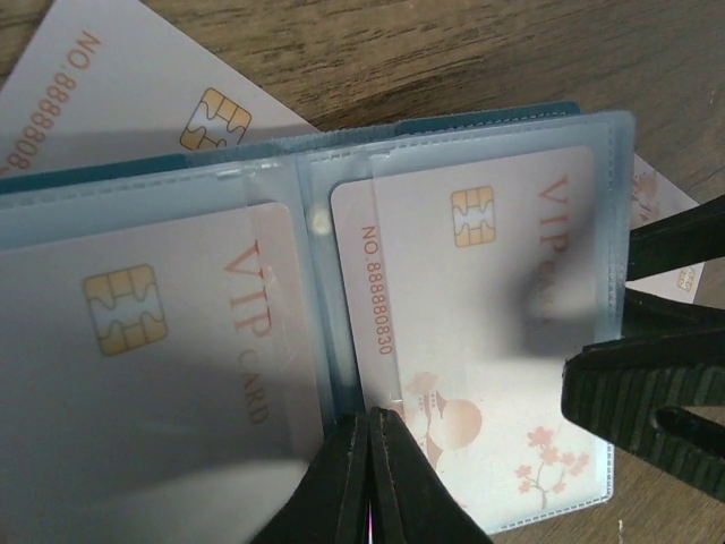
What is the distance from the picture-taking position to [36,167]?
6.5 centimetres

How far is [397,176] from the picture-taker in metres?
0.082

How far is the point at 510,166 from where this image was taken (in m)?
0.086

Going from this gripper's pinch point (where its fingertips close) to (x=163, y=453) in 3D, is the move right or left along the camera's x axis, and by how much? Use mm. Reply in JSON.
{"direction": "left", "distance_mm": 32}

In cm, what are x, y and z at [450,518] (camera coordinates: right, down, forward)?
(1.0, 3.0, 5.4)

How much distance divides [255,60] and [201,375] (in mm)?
55

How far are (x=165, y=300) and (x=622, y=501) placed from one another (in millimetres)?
186

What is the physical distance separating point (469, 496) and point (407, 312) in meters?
0.050

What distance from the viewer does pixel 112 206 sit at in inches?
2.39

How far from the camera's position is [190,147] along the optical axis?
0.075 m

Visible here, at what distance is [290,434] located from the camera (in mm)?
79

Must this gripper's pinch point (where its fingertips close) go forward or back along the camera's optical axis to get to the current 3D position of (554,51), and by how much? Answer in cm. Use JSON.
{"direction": "forward", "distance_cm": 2.1}

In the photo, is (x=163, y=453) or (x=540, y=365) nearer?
(x=163, y=453)

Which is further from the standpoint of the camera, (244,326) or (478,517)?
(478,517)

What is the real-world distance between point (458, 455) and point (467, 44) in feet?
0.309

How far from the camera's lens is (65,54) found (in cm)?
6.5

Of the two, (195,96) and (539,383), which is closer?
(195,96)

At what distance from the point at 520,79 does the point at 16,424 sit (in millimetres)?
123

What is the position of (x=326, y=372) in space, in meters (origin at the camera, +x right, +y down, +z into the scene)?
(-0.008, 0.018, 0.083)

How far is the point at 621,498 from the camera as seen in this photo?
0.556ft

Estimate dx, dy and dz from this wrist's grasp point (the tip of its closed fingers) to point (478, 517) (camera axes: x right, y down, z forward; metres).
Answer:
(0.026, 0.023, 0.010)

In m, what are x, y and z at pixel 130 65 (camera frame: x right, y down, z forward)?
(-0.037, -0.033, 0.069)

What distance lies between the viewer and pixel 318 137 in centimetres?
8.3

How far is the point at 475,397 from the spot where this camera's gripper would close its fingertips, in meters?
0.025
